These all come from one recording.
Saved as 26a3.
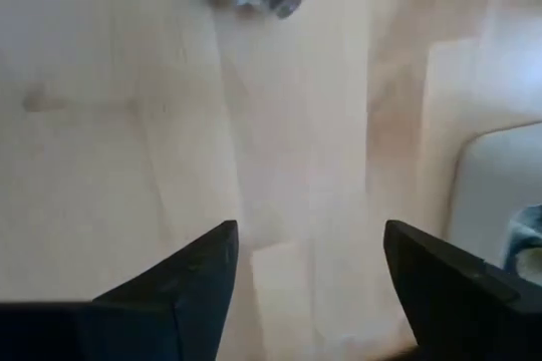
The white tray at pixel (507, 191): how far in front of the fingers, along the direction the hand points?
12.3 cm
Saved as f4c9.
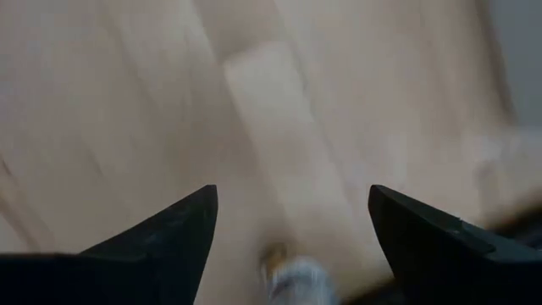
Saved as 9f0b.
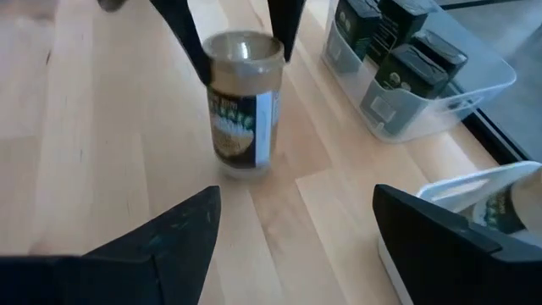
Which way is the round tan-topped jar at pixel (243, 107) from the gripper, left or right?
left
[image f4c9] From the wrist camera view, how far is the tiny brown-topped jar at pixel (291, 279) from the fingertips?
10.0 cm
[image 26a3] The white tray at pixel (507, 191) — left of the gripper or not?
no
